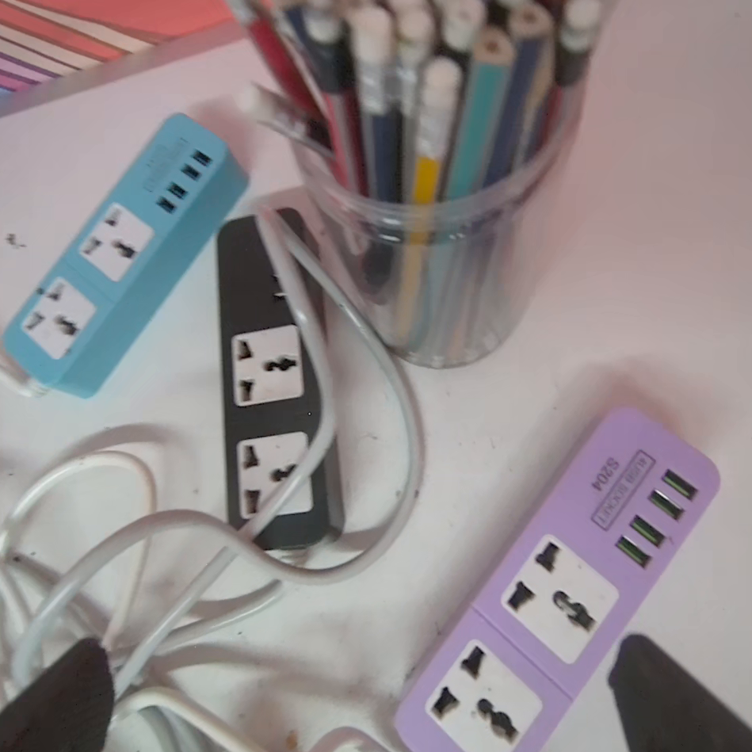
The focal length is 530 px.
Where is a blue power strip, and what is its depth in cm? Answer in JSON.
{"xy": [124, 253], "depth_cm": 29.7}
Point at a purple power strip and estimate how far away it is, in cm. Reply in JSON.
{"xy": [563, 608], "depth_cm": 21.3}
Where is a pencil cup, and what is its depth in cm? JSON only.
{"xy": [445, 287], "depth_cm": 18.4}
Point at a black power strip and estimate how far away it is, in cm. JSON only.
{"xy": [274, 377], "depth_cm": 25.9}
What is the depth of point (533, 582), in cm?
21.6
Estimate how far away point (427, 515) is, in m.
0.259
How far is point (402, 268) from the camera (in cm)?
17.3
